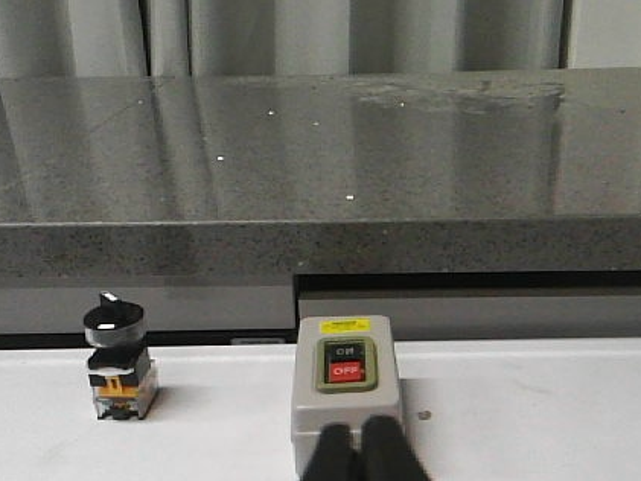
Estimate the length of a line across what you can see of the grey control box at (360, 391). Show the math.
Physical size ~ 5.6 cm
Opposite edges: (293, 396), (399, 389)
Apparent size = sqrt((399 - 293)**2 + (396 - 389)**2) = 106 px
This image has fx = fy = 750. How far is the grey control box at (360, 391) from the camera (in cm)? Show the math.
Distance from the camera = focal length * physical size / apparent size = 750 * 5.6 / 106 = 39.6 cm
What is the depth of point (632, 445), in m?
0.427
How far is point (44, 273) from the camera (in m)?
0.514
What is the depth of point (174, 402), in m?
0.475
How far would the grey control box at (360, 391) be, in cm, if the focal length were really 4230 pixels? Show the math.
Distance from the camera = focal length * physical size / apparent size = 4230 * 5.6 / 106 = 223.5 cm
